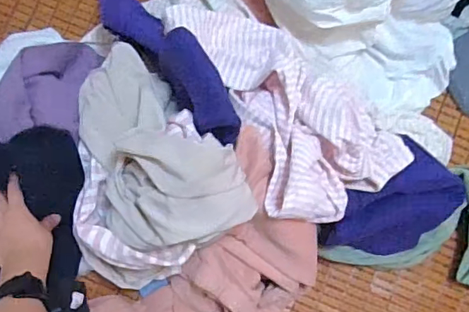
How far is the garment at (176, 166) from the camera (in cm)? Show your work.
Endpoints: (88, 75), (234, 227)
Real span ≈ 24.4 cm
Span in pixels = √((234 − 88)² + (227 − 75)²) = 211 px
Focal length ≈ 490 px
Depth = focal length × real span / span in pixels = 490 × 24.4 / 211 = 56.7 cm
